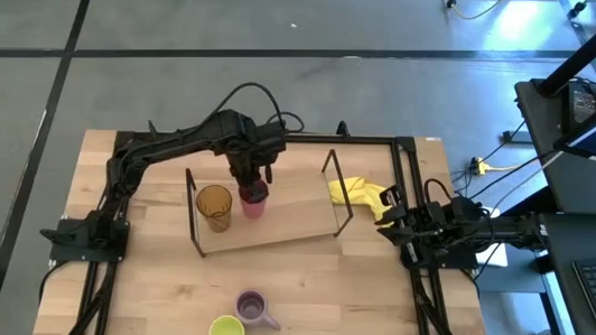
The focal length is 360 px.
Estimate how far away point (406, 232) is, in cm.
76.8
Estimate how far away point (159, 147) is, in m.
0.682
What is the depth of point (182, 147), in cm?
68.1
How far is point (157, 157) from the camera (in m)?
0.690
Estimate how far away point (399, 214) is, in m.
0.783
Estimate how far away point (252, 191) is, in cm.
81.4
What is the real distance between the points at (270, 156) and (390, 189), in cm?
29.0
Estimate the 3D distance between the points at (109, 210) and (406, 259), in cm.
68.7
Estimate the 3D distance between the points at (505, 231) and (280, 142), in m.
0.594
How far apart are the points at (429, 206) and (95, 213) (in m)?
0.786
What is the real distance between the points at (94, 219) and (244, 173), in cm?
40.7
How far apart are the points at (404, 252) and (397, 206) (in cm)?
10.6
